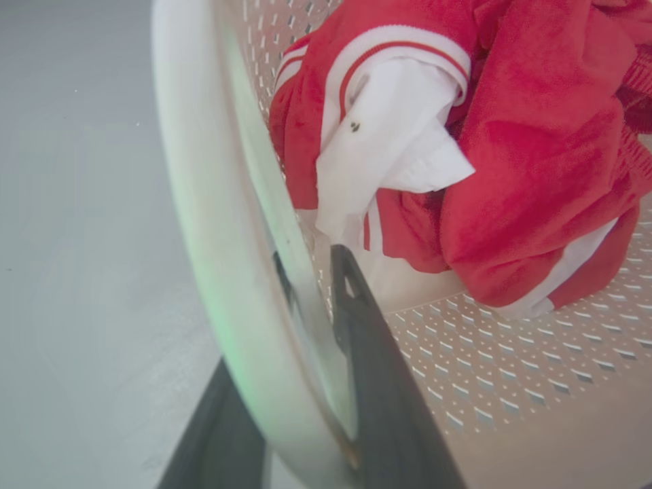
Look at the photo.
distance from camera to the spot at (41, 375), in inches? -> About 8.8 in.
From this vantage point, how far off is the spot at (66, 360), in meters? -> 0.224 m, roughly.
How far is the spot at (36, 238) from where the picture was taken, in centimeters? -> Somewhere near 23.1 cm.
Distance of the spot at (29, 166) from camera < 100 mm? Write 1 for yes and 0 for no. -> 0
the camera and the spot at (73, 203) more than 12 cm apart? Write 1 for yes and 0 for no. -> 1
